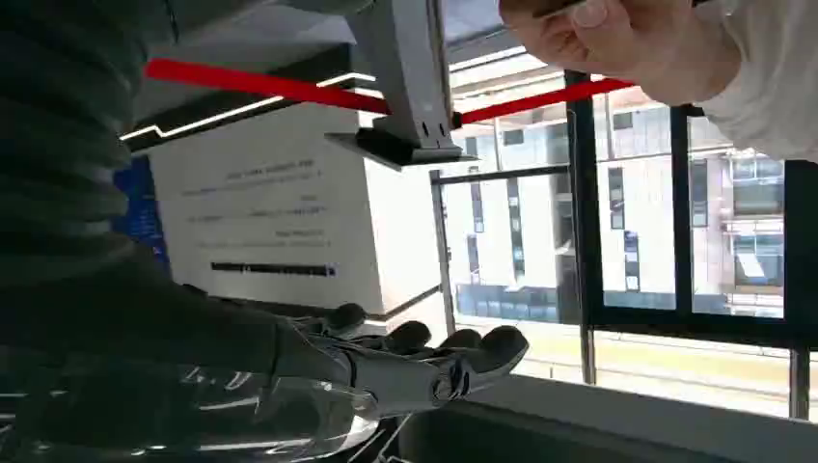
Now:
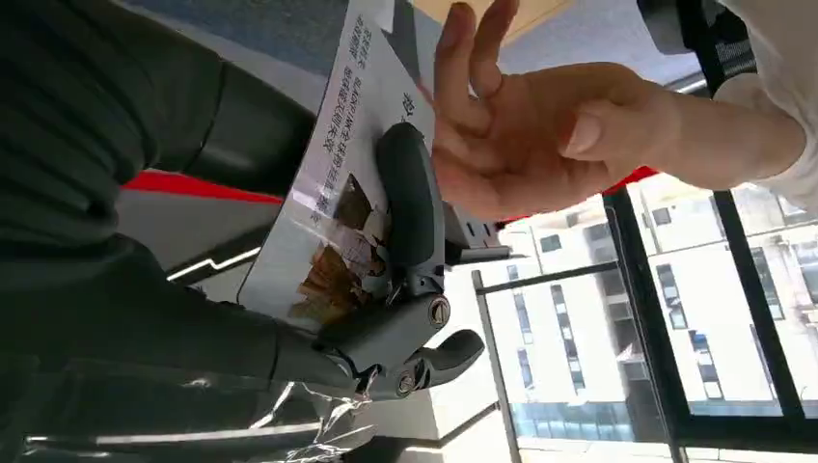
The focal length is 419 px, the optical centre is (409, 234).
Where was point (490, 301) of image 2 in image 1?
[445, 191]
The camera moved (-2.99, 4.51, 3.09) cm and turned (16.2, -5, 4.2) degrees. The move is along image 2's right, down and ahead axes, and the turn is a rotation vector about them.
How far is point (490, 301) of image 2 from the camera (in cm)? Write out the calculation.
Same point in image 1: (445, 191)
Lens distortion: small
With the camera's turn undone = (445, 191) rotated by (-16.2, 5, -4.2) degrees = (484, 307)
Parallax in x = 484 − 490 = -6 px, too small to triangulate
Estimated depth ≈ 371.2 cm
